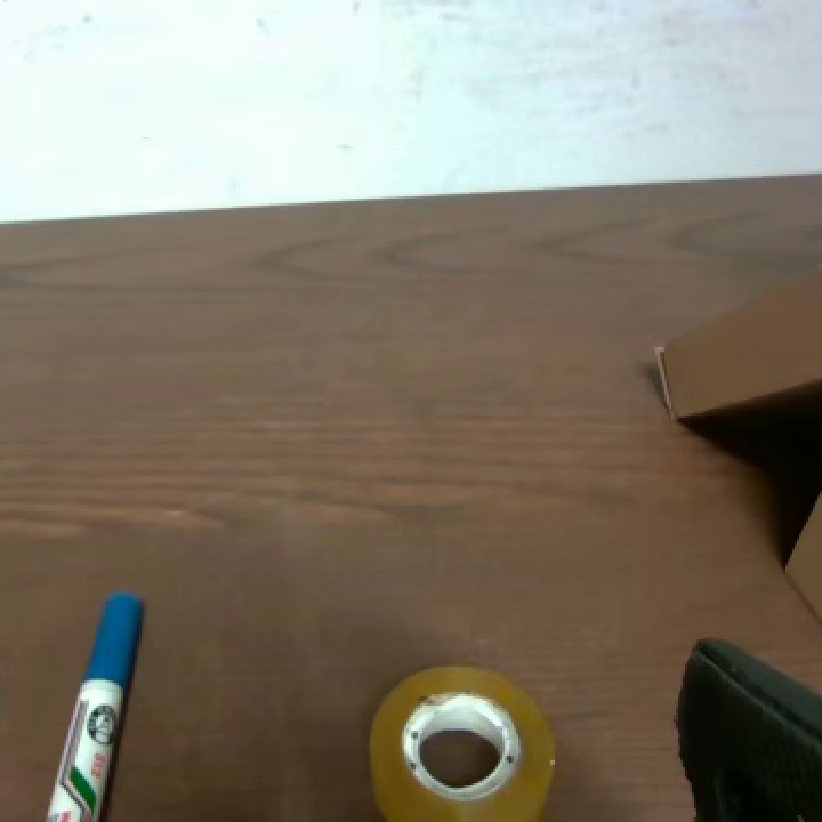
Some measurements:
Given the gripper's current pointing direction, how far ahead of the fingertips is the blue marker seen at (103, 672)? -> 12.1 centimeters
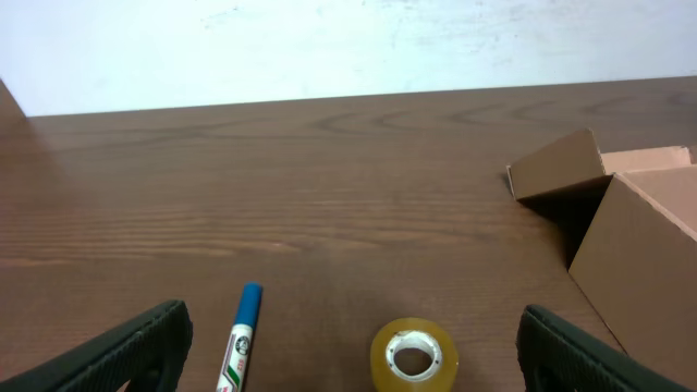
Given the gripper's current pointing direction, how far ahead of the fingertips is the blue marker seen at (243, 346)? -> 10.2 centimeters
